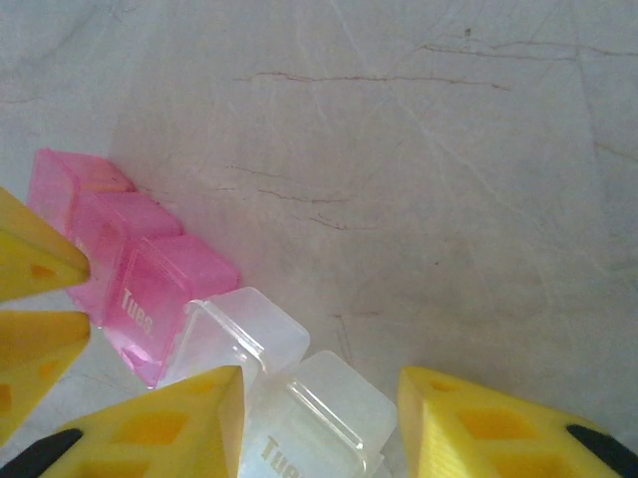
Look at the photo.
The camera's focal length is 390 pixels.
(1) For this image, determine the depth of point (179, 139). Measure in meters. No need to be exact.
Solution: 0.13
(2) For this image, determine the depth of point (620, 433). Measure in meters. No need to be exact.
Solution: 0.07
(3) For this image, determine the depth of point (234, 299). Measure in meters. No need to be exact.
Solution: 0.11
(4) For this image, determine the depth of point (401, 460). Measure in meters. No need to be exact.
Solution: 0.10
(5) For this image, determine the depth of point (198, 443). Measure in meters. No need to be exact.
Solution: 0.06
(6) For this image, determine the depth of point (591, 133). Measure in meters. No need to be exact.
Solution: 0.07
